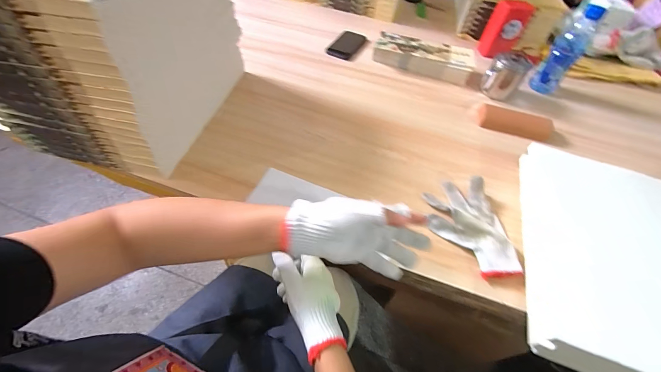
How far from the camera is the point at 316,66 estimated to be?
0.792 metres

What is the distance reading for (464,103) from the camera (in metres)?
0.755

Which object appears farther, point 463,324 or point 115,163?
point 463,324

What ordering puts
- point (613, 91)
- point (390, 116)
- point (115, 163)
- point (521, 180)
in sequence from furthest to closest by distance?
point (613, 91), point (390, 116), point (521, 180), point (115, 163)

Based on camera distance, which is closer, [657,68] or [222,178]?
[222,178]

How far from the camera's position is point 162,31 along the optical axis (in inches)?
25.70

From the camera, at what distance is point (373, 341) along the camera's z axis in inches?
45.04

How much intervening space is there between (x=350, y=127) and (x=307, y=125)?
0.094 m

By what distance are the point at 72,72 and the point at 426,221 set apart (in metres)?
0.490

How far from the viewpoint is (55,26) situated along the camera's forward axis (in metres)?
0.331

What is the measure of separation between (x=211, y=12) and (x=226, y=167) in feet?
1.146

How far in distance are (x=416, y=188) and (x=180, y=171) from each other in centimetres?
43.8

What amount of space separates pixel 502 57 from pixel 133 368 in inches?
35.73

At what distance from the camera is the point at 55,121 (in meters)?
0.454

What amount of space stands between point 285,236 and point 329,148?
1.071 ft

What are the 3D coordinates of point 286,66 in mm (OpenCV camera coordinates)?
(-118, -320, 787)

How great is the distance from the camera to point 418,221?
370 millimetres

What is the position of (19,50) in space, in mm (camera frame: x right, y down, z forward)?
(-383, -168, 361)

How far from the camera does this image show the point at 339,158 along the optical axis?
1.952 feet

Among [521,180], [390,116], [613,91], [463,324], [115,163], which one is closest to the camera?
[115,163]

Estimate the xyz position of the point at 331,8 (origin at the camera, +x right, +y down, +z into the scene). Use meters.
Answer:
(0.005, -0.611, 1.008)

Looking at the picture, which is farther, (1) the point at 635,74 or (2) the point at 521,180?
(1) the point at 635,74

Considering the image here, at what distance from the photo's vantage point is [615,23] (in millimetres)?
908
